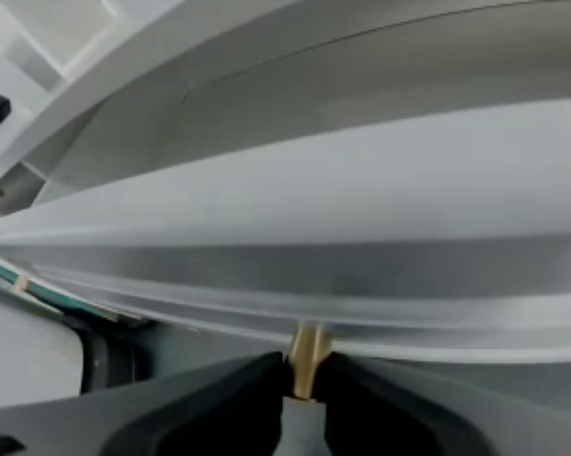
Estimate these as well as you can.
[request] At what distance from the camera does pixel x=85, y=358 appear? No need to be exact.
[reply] 86 centimeters
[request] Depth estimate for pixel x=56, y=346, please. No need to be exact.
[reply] 80 centimeters
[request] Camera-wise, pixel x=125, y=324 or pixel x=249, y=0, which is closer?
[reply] Pixel x=249, y=0
